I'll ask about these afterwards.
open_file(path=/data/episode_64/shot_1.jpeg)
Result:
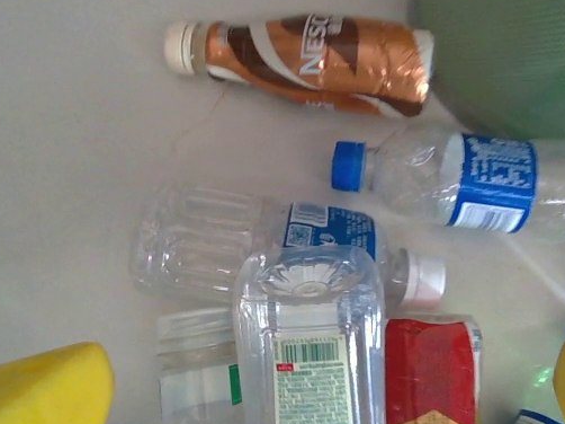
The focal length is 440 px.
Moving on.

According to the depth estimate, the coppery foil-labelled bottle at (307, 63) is 25.2 cm from the camera.
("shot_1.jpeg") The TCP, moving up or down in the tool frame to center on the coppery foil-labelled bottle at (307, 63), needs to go 3.3 cm up.
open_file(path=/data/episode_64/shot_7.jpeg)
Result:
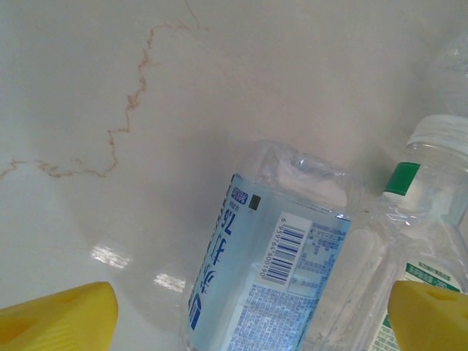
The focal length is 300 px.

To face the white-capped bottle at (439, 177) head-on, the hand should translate 10.0 cm to the right and 0.6 cm up.
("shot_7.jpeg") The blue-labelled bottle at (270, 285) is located 3.5 cm from the end effector's fingertips.
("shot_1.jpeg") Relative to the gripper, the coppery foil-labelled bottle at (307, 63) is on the left.
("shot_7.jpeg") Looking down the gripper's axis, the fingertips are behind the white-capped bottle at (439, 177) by 7.8 cm.
